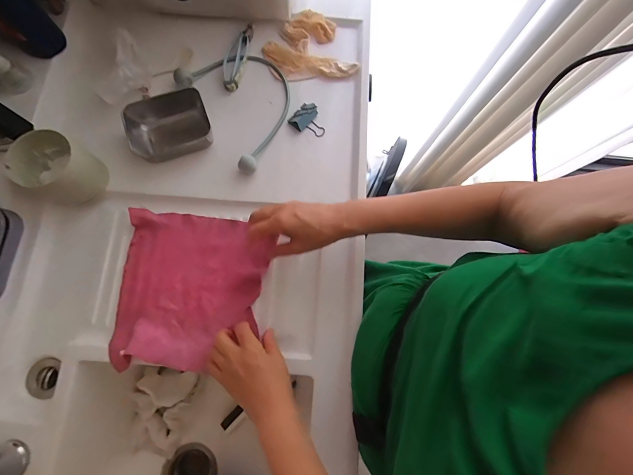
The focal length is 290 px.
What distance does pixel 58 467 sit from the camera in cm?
42.5

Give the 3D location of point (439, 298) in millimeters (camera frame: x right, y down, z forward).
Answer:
(125, 62, 289)

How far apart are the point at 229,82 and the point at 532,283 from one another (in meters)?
0.56

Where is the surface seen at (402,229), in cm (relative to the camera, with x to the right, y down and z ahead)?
(11.8, -1.1, 39.2)

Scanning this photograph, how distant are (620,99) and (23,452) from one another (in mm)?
1647

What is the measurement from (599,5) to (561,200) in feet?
2.34

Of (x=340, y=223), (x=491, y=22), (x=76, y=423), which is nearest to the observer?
(x=340, y=223)

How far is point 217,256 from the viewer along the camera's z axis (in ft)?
1.57

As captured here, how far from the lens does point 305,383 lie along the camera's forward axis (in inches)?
17.35

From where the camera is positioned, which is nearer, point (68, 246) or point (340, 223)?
point (340, 223)

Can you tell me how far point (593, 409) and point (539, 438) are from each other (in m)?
0.03

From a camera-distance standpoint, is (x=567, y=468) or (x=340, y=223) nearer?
(x=567, y=468)

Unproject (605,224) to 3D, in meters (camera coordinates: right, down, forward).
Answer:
(0.206, -0.009, 0.204)

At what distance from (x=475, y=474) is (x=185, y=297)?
431 millimetres

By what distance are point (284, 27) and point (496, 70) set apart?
0.80 m

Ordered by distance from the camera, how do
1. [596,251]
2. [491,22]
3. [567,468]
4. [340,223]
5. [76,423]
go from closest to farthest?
[567,468] < [596,251] < [340,223] < [76,423] < [491,22]

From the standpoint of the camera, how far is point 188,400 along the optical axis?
1.806 ft

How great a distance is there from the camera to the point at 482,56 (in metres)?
0.90

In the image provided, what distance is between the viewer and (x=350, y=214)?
38.0 centimetres

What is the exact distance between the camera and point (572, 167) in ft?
4.43

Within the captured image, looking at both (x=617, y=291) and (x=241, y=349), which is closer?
(x=617, y=291)

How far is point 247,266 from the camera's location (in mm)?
471

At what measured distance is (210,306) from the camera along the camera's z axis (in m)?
0.47
